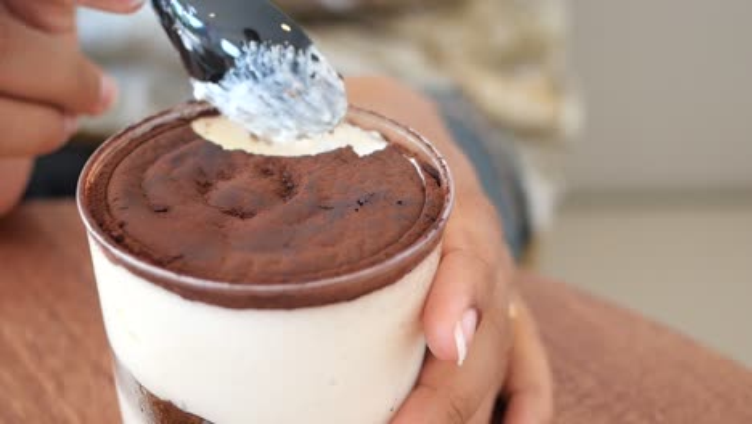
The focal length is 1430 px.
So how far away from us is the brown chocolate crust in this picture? 32.8 centimeters.
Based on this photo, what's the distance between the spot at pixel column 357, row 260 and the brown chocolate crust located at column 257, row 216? 3.0 centimeters.
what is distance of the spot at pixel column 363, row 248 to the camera 31.5 centimeters.
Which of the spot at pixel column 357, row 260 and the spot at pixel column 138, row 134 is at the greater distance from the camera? The spot at pixel column 138, row 134.
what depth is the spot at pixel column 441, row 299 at 33.1 centimeters.
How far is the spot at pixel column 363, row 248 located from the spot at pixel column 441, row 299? 2.6 centimeters.
